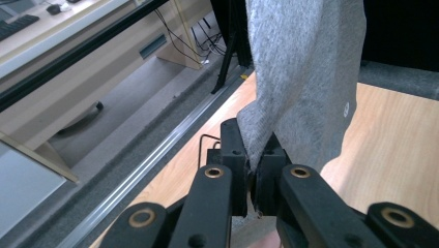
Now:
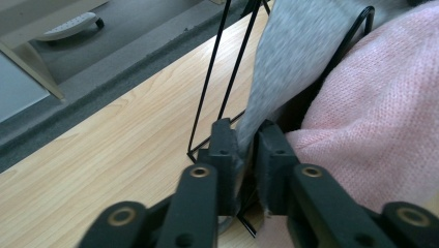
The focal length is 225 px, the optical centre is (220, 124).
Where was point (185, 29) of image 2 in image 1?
[174, 97]
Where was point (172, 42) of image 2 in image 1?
[164, 111]
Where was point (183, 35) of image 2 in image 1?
[173, 102]
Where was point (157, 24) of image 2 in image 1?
[149, 97]
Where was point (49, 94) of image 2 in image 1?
[65, 180]
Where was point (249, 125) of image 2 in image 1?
moved
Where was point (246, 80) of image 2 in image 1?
hidden
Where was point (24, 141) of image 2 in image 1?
[48, 228]
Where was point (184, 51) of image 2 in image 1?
[176, 116]
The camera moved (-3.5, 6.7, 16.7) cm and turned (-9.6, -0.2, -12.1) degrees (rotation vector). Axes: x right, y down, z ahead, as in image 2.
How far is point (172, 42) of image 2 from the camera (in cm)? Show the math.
Match in image 1: (164, 111)
Lens distortion: small
Corrected for the turn = (164, 111) rotated by (9.6, 0.2, 12.1) degrees = (171, 61)
Disparity in y = 61 - 42 = 19 px
Pixels from centre = 61 - 124 = -63 px
Depth = (focal length · move down - pixels from centre · move ahead) / disparity = (225 · 6.7 - (-63) · 16.7) / 19 = (1507.5 - (-1052.1)) / 19 = 2559.6 / 19 = 134.7 cm
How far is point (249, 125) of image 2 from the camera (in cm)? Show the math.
Match in image 1: it moved, so can't triangulate
Estimated depth ≈ 9.2 cm
